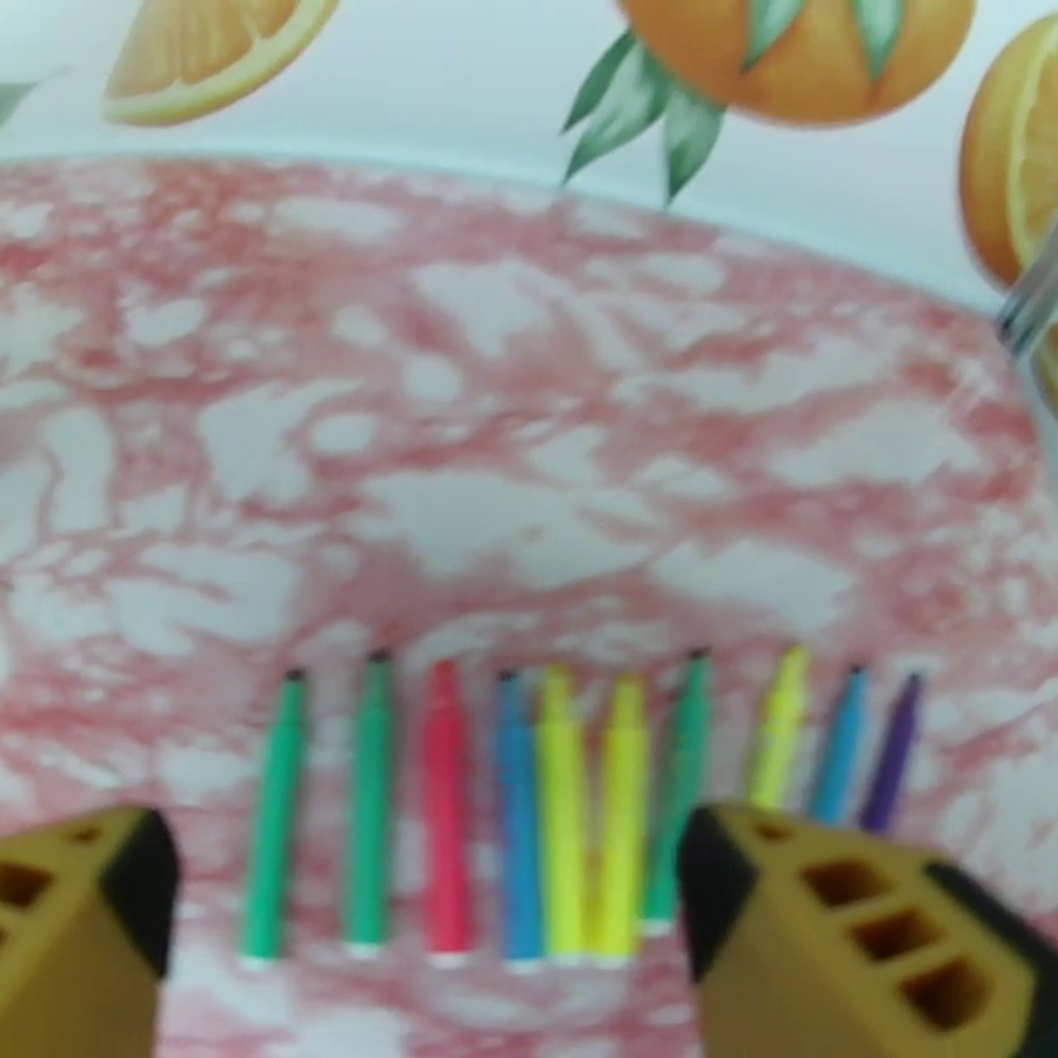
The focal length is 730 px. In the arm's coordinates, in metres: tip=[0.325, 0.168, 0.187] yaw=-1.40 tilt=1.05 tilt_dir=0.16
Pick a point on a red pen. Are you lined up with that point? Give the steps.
Red pen: at (444, 724)
Spot straight below the gripper: (431, 897)
Offset right in the image ~ 0.005 m
Offset up in the image ~ 0.068 m
Image right, in the arm's axes = (cos(yaw), sin(yaw)) = (cos(-1.40), sin(-1.40)) = (0.170, -0.985)
Image up, in the arm's axes = (-sin(yaw), cos(yaw)) = (0.985, 0.170)
Move = offset right * image right + offset up * image up = 0.005 * (0.170, -0.985) + 0.068 * (0.985, 0.170) = (0.068, 0.007) m
New position = tip + move = (0.325, 0.168) + (0.068, 0.007) = (0.393, 0.175) m
Length of the move = sqrt(0.068**2 + 0.007**2) = 0.068 m
Lined up (within 0.02 m)? 0.068 >= 0.02, so no
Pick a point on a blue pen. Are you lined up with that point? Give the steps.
Blue pen: at (522, 905)
Spot straight below the gripper: (431, 897)
Offset right in the image ~ 0.033 m
Offset up in the image ~ -0.005 m
Image right, in the arm's axes = (cos(yaw), sin(yaw)) = (cos(-1.40), sin(-1.40)) = (0.170, -0.985)
Image up, in the arm's axes = (-sin(yaw), cos(yaw)) = (0.985, 0.170)
Move = offset right * image right + offset up * image up = 0.033 * (0.170, -0.985) + (-0.005) * (0.985, 0.170) = (0.001, -0.033) m
New position = tip + move = (0.325, 0.168) + (0.001, -0.033) = (0.326, 0.135) m
Length of the move = sqrt(0.001**2 + (-0.033)**2) = 0.033 m
Lined up (within 0.02 m)? 0.033 >= 0.02, so no
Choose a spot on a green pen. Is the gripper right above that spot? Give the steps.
Green pen: at (275, 810)
Spot straight below the gripper: (431, 897)
Offset right in the image ~ -0.058 m
Offset up in the image ~ 0.032 m
Image right, in the arm's axes = (cos(yaw), sin(yaw)) = (cos(-1.40), sin(-1.40)) = (0.170, -0.985)
Image up, in the arm's axes = (-sin(yaw), cos(yaw)) = (0.985, 0.170)
Move = offset right * image right + offset up * image up = -0.058 * (0.170, -0.985) + 0.032 * (0.985, 0.170) = (0.022, 0.063) m
New position = tip + move = (0.325, 0.168) + (0.022, 0.063) = (0.347, 0.231) m
Length of the move = sqrt(0.022**2 + 0.063**2) = 0.067 m
Lined up (within 0.02 m)? 0.067 >= 0.02, so no
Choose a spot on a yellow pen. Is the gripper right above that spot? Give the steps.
Yellow pen: at (629, 736)
Spot straight below the gripper: (431, 897)
Offset right in the image ~ 0.076 m
Offset up in the image ~ 0.060 m
Image right, in the arm's axes = (cos(yaw), sin(yaw)) = (cos(-1.40), sin(-1.40)) = (0.170, -0.985)
Image up, in the arm's axes = (-sin(yaw), cos(yaw)) = (0.985, 0.170)
Move = offset right * image right + offset up * image up = 0.076 * (0.170, -0.985) + 0.060 * (0.985, 0.170) = (0.072, -0.065) m
New position = tip + move = (0.325, 0.168) + (0.072, -0.065) = (0.397, 0.103) m
Length of the move = sqrt(0.072**2 + (-0.065)**2) = 0.097 m
Lined up (within 0.02 m)? 0.097 >= 0.02, so no
